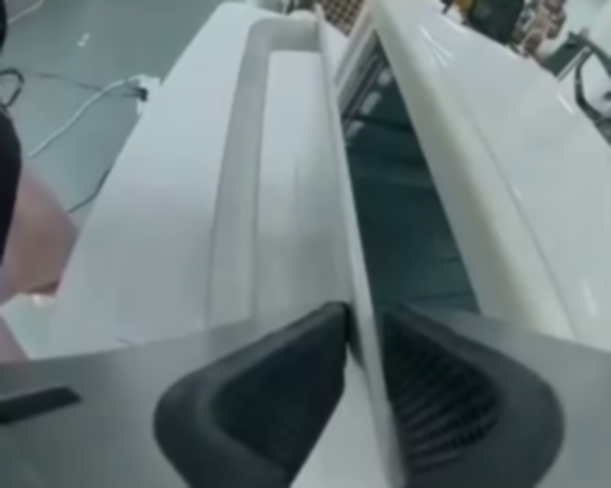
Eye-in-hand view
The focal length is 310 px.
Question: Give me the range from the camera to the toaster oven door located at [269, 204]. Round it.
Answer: It's about 0.39 metres away.

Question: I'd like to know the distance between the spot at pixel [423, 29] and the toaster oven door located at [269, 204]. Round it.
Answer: Around 0.28 metres, point to point.

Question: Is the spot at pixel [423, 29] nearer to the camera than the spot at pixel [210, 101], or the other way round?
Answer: The spot at pixel [423, 29] is the nearer one.

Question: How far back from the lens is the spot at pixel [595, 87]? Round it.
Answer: It's about 1.52 metres away.

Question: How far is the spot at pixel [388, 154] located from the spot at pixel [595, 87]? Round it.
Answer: Looks like 2.63 metres.

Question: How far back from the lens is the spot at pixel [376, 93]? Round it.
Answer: I'd estimate 0.27 metres.

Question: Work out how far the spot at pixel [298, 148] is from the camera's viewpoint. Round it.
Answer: Roughly 0.44 metres.

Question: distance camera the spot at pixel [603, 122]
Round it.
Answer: 1.54 metres from the camera.

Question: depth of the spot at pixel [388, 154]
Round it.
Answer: The depth is 0.35 metres.

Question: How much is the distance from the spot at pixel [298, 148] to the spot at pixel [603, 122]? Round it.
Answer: They're about 2.58 metres apart.

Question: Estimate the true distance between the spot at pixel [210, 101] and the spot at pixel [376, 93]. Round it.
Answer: The distance is about 0.28 metres.

